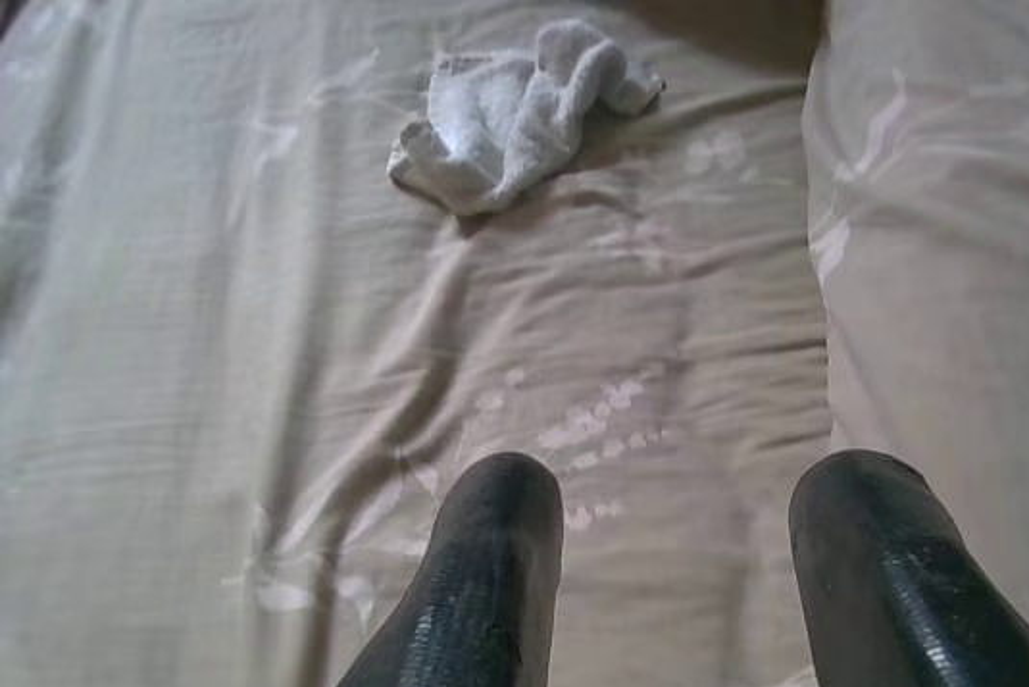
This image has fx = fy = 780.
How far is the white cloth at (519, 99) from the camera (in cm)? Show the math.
Real span ~ 17.9 cm
Opposite edges: (402, 183), (609, 36)
Span in the image = sqrt((609 - 402)**2 + (183 - 36)**2) = 254 px
Depth = focal length * real span / span in the image = 780 * 17.9 / 254 = 55.0 cm
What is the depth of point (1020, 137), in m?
0.348
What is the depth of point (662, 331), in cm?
46.9
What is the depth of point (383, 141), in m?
0.578
